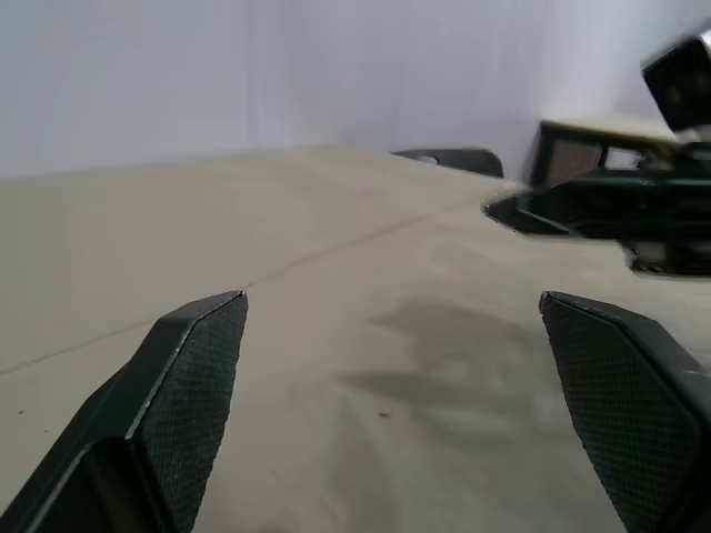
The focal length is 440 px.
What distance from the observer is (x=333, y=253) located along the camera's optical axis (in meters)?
0.37

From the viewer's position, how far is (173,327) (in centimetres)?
7.5

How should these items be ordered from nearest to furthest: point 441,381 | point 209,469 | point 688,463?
point 688,463 → point 209,469 → point 441,381

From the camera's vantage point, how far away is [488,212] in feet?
0.61

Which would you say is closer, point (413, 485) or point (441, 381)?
point (413, 485)

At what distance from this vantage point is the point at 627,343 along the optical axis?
2.80 inches

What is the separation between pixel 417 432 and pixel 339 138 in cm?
71.3

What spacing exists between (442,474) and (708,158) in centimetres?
16.4

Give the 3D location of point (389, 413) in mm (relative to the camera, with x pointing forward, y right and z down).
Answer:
(206, 16, 68)

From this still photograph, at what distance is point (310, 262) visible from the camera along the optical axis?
0.35m

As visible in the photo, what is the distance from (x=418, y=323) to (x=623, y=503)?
8.22 inches

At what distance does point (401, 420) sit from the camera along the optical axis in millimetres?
203

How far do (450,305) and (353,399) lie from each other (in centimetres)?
11.8

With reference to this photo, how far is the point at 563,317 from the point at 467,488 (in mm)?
107

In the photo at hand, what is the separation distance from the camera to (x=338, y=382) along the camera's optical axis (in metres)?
0.22

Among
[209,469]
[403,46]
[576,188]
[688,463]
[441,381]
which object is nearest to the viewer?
[688,463]

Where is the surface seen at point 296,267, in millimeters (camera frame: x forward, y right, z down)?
(345, -46, -1)

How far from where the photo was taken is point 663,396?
0.206ft

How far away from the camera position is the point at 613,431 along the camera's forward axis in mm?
73

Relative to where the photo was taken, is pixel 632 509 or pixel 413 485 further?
pixel 413 485

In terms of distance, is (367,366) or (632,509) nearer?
(632,509)

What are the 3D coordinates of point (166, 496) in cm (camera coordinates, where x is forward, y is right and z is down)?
(6.3, -2.8, 3.3)

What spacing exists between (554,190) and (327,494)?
0.481 feet
